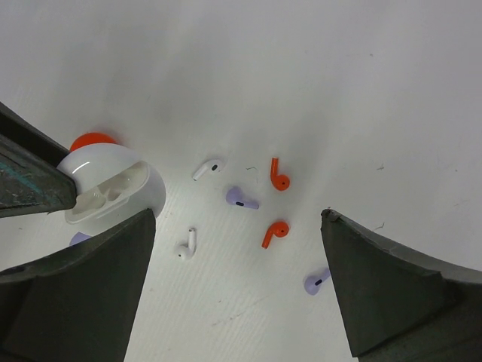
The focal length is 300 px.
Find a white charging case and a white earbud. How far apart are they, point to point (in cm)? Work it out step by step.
White charging case: at (117, 185), depth ≈ 13.8 cm
White earbud: at (213, 166), depth ≈ 28.4 cm
Offset in the image plane ≈ 3.6 cm
Depth offset = 28.4 − 13.8 = 14.6 cm
Distance = √(offset in the image plane² + depth offset²) = √(3.6² + 14.6²) = 15.0 cm
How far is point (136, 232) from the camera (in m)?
0.122
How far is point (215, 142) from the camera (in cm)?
28.7
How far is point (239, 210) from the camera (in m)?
0.289
